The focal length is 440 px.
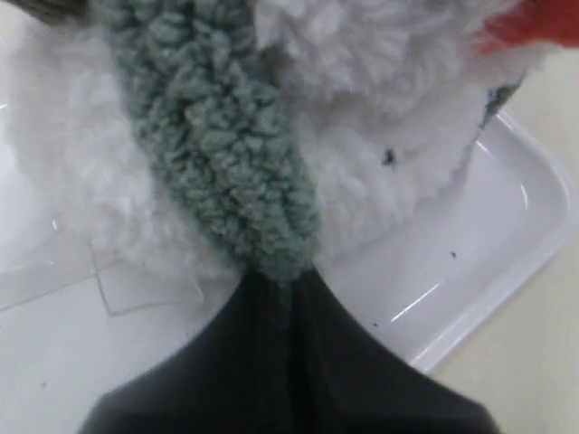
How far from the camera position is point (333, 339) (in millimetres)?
78

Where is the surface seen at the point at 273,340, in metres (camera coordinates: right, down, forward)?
(-0.002, 0.026, 0.080)

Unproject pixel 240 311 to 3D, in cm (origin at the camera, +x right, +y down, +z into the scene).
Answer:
(-0.9, 2.3, 8.8)

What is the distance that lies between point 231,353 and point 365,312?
96 millimetres

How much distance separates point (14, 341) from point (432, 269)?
14.5 centimetres

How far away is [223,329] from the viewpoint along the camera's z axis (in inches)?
3.17

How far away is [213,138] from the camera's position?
0.091 m

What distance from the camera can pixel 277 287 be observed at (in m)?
0.101

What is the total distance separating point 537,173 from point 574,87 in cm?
7.0

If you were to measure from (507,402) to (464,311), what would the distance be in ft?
0.105

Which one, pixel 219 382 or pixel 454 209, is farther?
pixel 454 209

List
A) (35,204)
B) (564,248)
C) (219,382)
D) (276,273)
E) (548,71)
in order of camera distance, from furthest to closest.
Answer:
(548,71), (564,248), (35,204), (276,273), (219,382)

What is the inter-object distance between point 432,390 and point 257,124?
0.057m

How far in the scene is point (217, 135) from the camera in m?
0.091

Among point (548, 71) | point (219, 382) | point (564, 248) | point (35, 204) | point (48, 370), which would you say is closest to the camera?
point (219, 382)

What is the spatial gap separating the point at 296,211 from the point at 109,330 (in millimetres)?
84

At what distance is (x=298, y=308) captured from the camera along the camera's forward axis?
0.091 metres

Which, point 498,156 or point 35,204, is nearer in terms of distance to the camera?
point 35,204

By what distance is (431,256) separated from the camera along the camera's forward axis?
0.174 metres

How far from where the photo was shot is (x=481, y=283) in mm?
172

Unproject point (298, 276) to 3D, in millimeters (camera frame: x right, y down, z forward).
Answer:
(2, 19, 105)

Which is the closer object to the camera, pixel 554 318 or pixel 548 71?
pixel 554 318

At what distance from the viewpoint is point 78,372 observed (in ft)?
0.453
